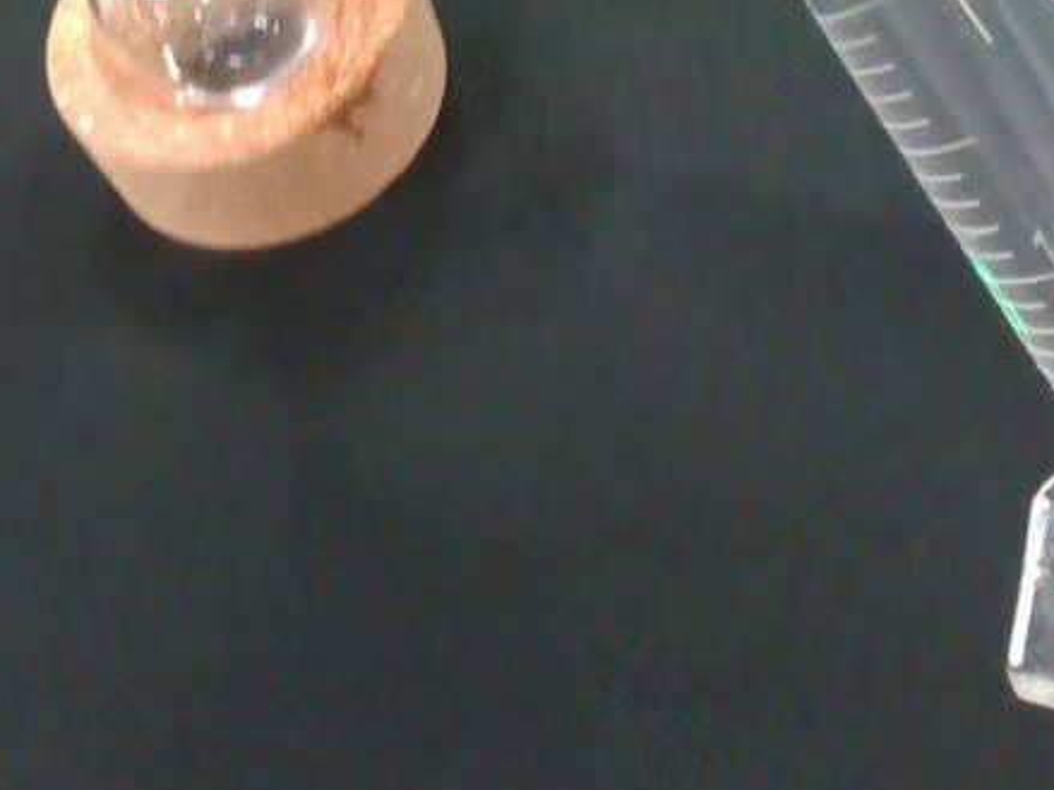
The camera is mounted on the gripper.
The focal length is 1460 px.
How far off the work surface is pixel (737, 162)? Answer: Measured up from the work surface, pixel (737, 162) is at 0.0 centimeters.
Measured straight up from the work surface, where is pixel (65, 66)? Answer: Relative to the work surface, the height of pixel (65, 66) is 2.9 centimeters.
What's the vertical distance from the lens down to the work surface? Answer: The camera is 23.8 centimeters above the work surface.
